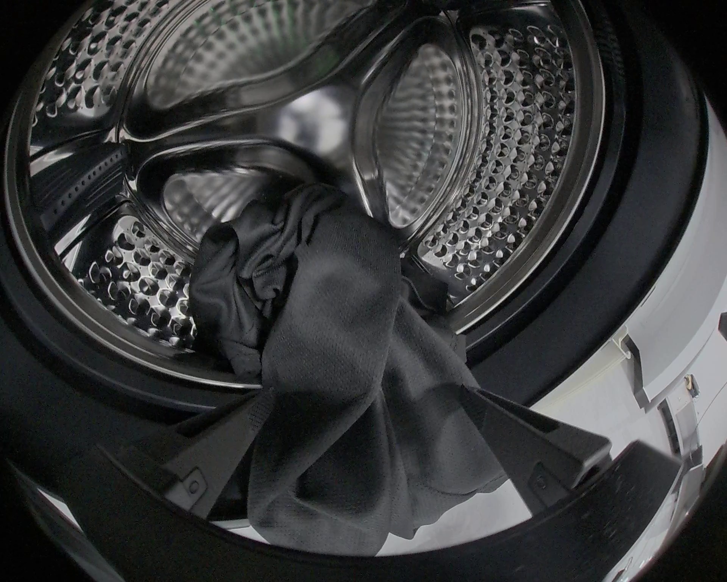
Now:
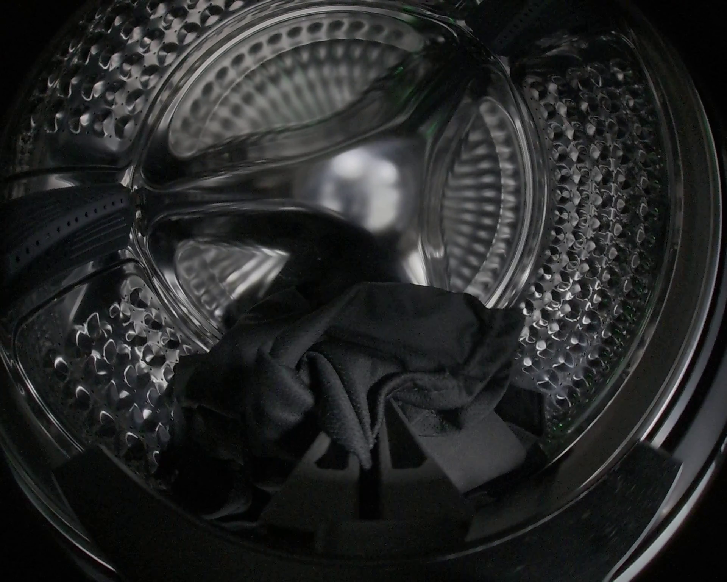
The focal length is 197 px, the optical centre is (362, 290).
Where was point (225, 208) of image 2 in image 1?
[202, 146]
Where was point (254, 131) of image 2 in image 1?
[221, 85]
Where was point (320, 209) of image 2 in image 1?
[278, 140]
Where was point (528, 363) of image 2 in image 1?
[448, 261]
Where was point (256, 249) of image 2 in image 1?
[228, 175]
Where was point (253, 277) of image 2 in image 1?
[227, 197]
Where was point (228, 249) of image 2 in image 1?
[205, 178]
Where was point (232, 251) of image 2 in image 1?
[208, 179]
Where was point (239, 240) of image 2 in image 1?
[214, 169]
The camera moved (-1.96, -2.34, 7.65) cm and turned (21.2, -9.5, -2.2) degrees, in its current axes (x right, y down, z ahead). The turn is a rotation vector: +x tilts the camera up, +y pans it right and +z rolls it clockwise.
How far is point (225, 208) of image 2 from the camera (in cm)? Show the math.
Match in image 1: (202, 146)
Lens distortion: too large to triangulate
Estimated depth ~ 14.1 cm
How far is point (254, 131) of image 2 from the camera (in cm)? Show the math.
Match in image 1: (221, 85)
Lens distortion: too large to triangulate
Estimated depth ~ 12.1 cm
